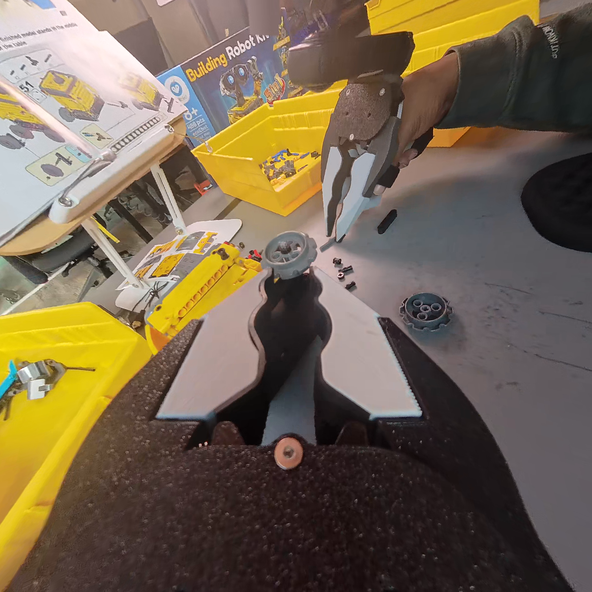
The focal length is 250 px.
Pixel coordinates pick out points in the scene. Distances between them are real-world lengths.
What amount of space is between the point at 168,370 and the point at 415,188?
0.367 metres

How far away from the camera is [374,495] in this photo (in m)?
0.046

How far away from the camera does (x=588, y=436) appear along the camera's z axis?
0.135 metres

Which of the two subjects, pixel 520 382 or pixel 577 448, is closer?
pixel 577 448

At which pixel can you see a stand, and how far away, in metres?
[114,174], 0.288 metres

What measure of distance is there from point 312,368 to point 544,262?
213 millimetres

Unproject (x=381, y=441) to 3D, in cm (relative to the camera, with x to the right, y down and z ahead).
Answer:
(2.2, 3.6, 6.2)

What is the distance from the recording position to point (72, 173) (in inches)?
10.28

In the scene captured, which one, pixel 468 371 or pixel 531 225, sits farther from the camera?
pixel 531 225

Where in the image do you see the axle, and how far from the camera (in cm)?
(326, 246), 32.3 cm

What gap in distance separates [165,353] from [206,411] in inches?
1.10

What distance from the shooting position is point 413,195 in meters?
0.327

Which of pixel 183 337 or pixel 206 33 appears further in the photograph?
pixel 206 33

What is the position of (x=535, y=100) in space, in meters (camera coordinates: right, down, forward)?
(0.235, -0.192, 0.243)

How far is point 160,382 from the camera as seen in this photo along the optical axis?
7.1cm

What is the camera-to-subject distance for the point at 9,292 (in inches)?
108.76

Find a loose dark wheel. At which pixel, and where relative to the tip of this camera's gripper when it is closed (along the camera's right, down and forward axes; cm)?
[424,310], offset (10.6, 2.7, 5.3)

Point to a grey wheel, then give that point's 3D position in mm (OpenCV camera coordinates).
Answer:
(289, 256), at (-4, -24, 152)

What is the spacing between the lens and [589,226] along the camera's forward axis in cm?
19.3

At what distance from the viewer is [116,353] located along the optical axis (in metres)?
0.288

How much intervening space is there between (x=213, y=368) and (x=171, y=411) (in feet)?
0.051
